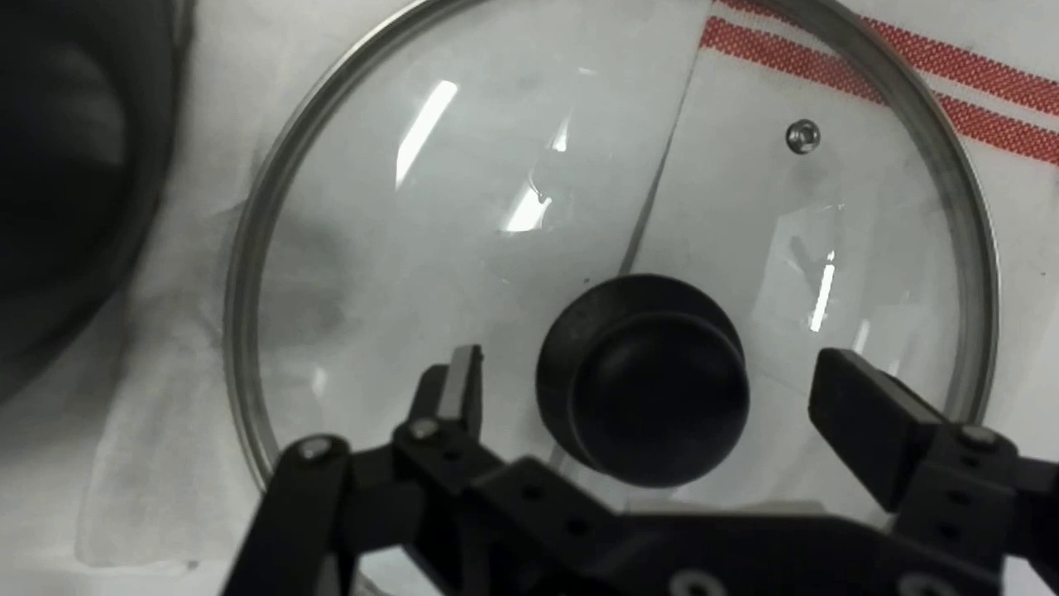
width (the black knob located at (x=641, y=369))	2.4 inches
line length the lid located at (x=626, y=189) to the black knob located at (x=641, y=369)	2.6 inches
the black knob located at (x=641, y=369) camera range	6.5 inches
